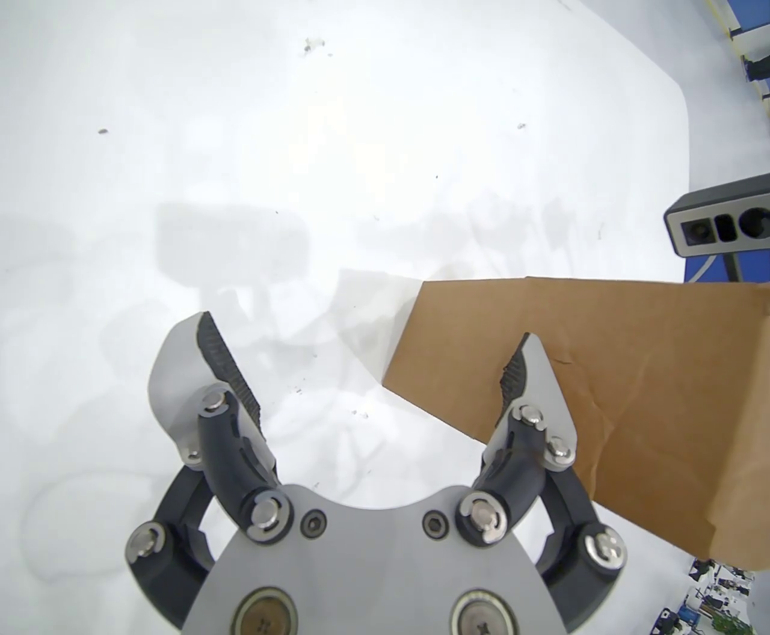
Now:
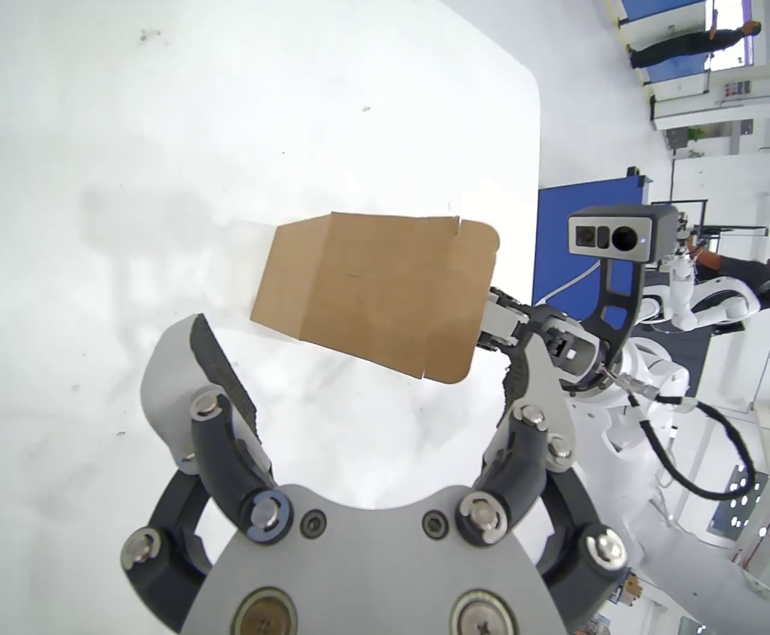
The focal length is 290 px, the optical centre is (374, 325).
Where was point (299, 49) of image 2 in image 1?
[459, 67]
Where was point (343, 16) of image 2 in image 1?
[502, 30]
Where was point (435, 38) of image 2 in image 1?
[593, 51]
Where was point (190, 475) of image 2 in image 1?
on the gripper
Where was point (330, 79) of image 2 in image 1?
[488, 101]
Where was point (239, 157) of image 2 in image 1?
[390, 195]
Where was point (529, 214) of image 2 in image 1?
hidden
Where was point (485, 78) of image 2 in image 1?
[641, 94]
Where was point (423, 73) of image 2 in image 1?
[581, 90]
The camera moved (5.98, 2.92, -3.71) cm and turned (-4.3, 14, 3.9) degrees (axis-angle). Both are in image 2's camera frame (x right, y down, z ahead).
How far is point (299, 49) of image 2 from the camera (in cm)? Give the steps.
In image 1: (459, 67)
Lens distortion: too large to triangulate
Depth: about 21.8 cm
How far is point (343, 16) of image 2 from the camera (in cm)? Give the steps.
In image 1: (502, 30)
Lens distortion: too large to triangulate
Depth: about 23.6 cm
